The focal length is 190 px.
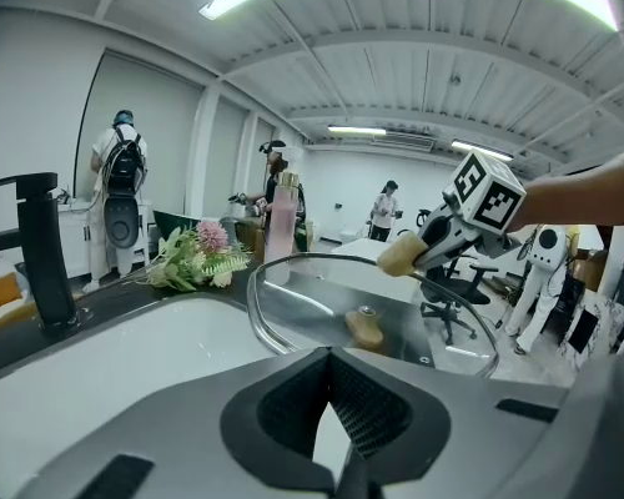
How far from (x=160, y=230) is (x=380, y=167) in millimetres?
4468

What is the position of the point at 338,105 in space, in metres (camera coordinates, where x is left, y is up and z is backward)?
(-0.463, 2.699, -3.016)

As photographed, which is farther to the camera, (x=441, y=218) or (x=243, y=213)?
(x=243, y=213)

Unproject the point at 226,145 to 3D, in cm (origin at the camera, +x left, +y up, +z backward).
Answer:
(149.2, 180.2, -291.6)

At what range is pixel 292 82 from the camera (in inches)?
98.34

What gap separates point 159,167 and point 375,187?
13.979 ft

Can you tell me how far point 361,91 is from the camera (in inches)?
96.86

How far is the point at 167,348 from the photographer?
175mm

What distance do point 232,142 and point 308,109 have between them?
164.3 centimetres

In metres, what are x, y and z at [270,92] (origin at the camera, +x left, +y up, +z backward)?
(0.794, 2.841, -2.848)

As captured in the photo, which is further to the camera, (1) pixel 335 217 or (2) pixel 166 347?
(1) pixel 335 217

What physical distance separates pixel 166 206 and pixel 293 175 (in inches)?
115.61

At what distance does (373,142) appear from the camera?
389.1 cm

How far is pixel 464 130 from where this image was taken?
2252 mm

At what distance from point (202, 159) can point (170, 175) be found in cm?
53.4

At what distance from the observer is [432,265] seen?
27.1cm

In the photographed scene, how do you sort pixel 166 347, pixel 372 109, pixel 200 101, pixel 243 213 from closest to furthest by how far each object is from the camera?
1. pixel 166 347
2. pixel 200 101
3. pixel 372 109
4. pixel 243 213

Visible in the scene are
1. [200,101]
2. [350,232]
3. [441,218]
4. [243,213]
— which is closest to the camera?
[441,218]

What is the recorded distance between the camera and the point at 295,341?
7.70 inches

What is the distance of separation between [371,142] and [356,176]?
0.889 meters

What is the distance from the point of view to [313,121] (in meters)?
3.736

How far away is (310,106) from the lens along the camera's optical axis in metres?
3.234

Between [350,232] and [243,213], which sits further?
[350,232]
